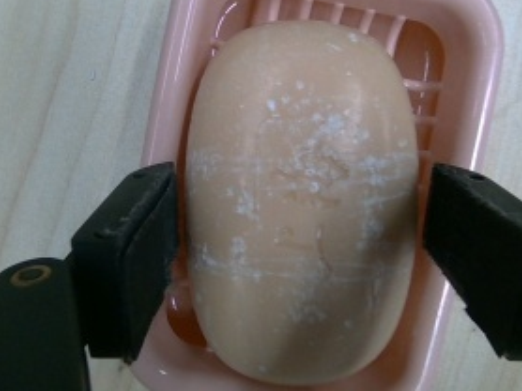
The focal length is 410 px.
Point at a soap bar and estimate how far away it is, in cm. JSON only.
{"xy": [301, 202], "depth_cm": 7.8}
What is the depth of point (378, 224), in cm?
8.0
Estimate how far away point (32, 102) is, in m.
0.131
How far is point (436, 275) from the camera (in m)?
0.099
